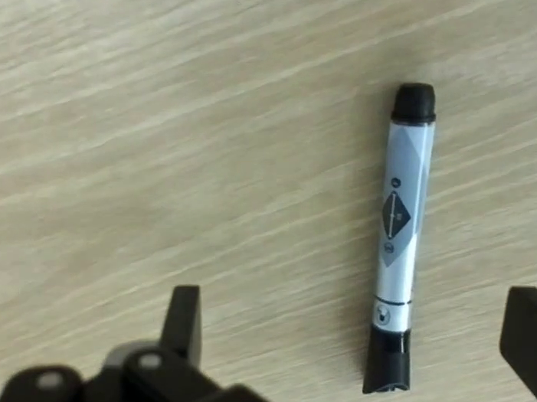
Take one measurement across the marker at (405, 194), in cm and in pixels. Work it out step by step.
Real span ≈ 12.7 cm
Edge pixels: (386, 390), (417, 83)
Apparent span = sqrt((417 - 386)^2 + (390 - 83)^2) = 309 px
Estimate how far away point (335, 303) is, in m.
0.247
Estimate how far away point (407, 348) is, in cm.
23.9
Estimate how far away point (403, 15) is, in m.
0.198
